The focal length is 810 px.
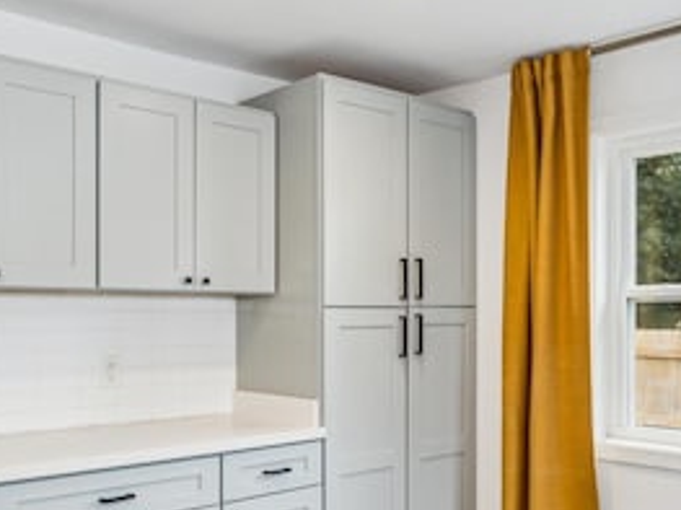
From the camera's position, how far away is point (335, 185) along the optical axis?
3.23 m

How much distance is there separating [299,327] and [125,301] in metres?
0.69

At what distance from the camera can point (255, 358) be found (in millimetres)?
3451

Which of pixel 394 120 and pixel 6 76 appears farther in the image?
pixel 394 120

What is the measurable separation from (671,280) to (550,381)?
24.5 inches

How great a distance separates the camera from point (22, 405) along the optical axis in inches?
118

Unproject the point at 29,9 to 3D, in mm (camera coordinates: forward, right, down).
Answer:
(3016, -1080, -852)

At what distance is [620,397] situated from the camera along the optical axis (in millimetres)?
3232

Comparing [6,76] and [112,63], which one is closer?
[6,76]

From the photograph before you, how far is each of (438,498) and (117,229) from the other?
1.77 metres

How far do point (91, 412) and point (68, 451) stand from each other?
568 mm

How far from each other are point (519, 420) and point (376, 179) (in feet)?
3.80

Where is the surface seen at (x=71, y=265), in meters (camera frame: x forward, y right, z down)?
(2.83, -0.90, 0.05)

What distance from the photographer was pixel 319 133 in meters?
3.22

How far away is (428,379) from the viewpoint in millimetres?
3495

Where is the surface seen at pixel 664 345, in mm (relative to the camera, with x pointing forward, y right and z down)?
(3124, 1293, 365)

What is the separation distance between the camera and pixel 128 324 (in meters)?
3.28

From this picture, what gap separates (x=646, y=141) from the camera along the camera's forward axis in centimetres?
320

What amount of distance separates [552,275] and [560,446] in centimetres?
69

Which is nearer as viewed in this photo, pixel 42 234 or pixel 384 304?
pixel 42 234

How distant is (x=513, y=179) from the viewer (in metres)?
3.43
